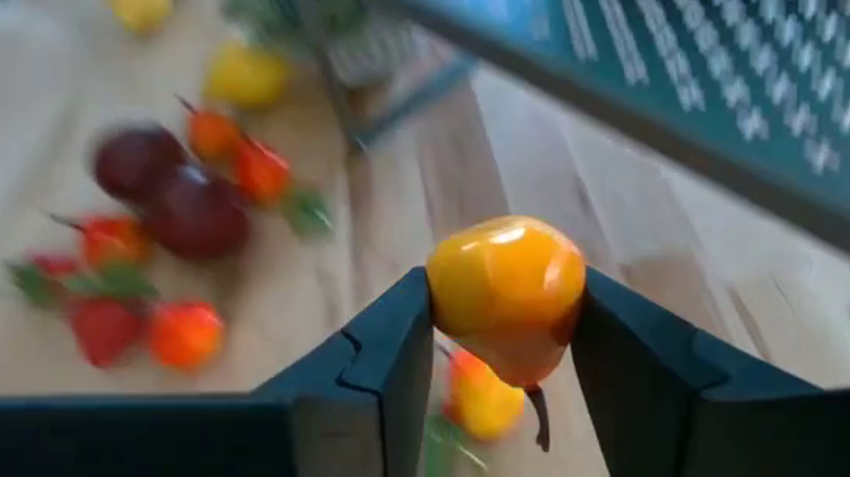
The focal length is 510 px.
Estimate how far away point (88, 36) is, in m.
0.41
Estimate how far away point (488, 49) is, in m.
0.15
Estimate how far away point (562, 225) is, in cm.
26.4
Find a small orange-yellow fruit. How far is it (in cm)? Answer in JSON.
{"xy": [506, 286], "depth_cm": 8.6}
